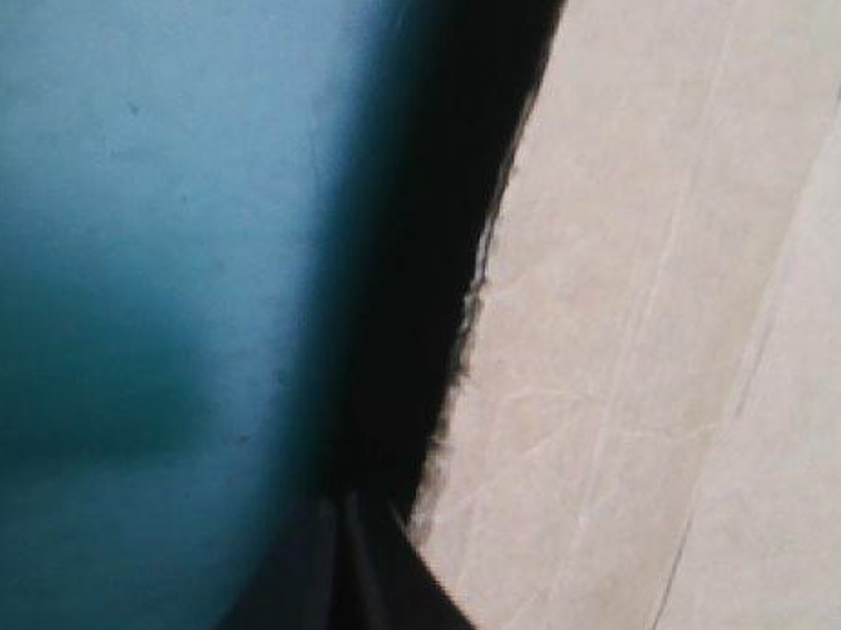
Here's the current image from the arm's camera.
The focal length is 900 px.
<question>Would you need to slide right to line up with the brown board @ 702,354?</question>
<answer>Yes.</answer>
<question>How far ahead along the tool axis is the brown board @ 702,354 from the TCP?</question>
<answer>7.8 centimetres.</answer>
